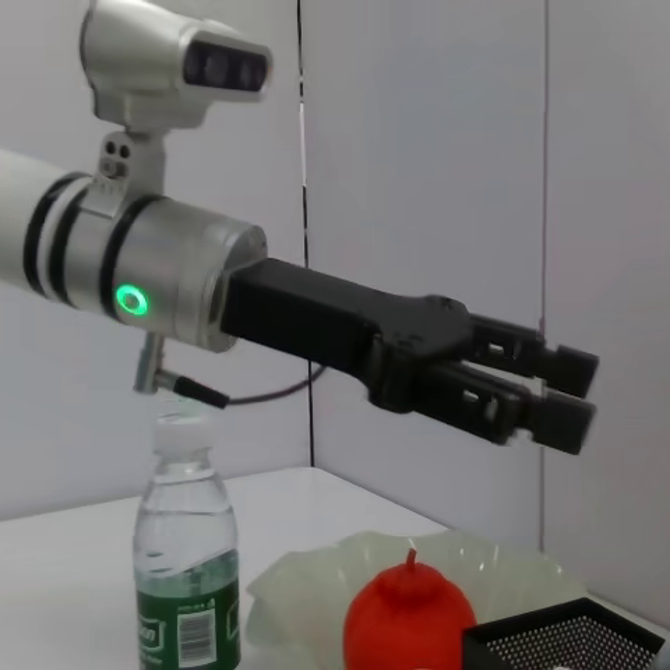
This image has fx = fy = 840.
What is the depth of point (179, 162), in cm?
90.5
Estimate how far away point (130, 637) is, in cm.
60.0
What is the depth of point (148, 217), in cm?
36.6
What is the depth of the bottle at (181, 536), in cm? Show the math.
Real span ~ 5.8 cm
Endpoints: (132, 537), (236, 536)
Apparent span = sqrt((236 - 132)**2 + (537 - 536)**2) = 104 px
Depth = focal length * real span / apparent span = 840 * 5.8 / 104 = 46.8 cm
